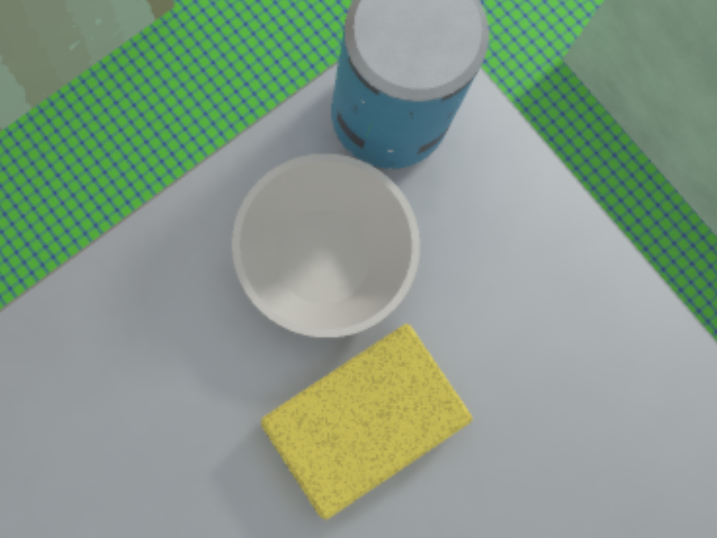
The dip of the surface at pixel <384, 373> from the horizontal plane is 0°.
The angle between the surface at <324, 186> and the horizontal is 58°.
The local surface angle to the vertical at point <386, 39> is 90°.
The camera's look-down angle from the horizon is 79°.
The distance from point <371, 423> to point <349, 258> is 0.09 m.
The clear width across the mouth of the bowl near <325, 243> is 0.09 m.
